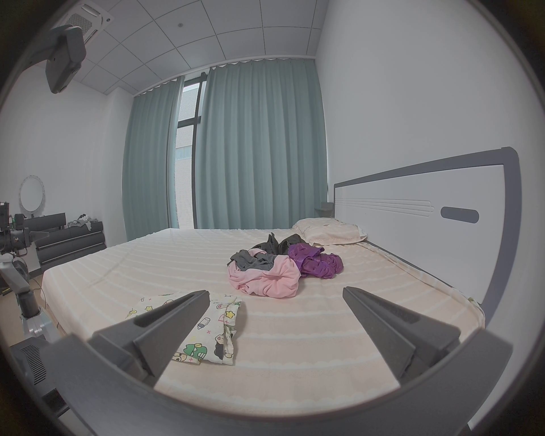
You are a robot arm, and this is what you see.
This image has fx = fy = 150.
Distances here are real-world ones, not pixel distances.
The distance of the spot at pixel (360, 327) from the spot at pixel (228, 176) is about 1.89 metres.
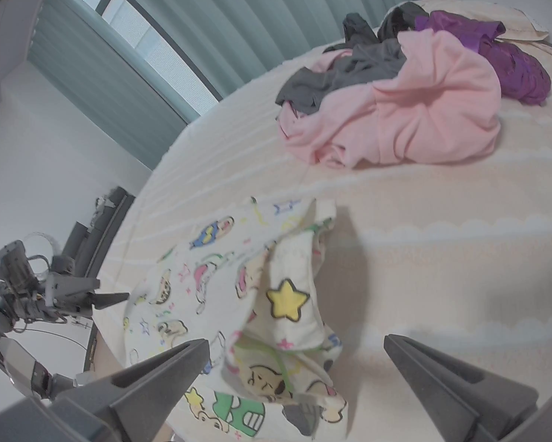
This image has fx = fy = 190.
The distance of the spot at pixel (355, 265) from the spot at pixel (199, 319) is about 0.13 metres.
